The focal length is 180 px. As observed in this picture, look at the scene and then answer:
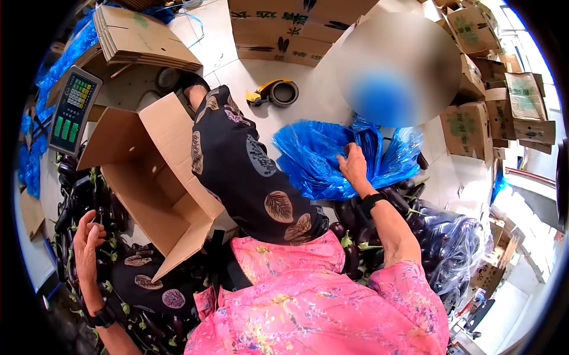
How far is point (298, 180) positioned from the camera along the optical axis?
63.4 cm

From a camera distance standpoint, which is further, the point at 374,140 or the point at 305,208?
the point at 374,140

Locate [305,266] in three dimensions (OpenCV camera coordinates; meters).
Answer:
(0.025, 0.164, 0.334)

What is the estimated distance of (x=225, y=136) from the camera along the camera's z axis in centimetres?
20.0

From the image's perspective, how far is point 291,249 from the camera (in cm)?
34.2

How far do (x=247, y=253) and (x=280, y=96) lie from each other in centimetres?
48.1

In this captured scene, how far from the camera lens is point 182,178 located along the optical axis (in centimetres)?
30.8

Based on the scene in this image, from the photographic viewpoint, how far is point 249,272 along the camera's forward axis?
12.30 inches

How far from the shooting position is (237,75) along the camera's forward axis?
546mm

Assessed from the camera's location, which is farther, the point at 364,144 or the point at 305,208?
the point at 364,144

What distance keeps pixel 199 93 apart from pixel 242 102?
0.158 metres

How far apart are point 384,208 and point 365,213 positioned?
0.241ft

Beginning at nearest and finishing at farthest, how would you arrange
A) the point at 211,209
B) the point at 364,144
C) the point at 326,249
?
the point at 211,209
the point at 326,249
the point at 364,144

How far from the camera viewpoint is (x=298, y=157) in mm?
581

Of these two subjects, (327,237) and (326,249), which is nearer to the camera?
(326,249)

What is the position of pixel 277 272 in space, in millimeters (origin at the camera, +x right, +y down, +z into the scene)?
(-28, 166, 307)

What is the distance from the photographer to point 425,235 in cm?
61.7

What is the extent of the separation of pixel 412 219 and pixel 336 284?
2.172 ft

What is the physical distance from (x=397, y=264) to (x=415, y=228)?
0.599m

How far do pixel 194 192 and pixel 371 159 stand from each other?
553 millimetres

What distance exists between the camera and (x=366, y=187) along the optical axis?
0.425 m

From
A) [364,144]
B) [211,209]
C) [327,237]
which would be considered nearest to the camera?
[211,209]

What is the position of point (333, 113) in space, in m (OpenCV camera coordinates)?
(0.154, -0.261, 0.629)
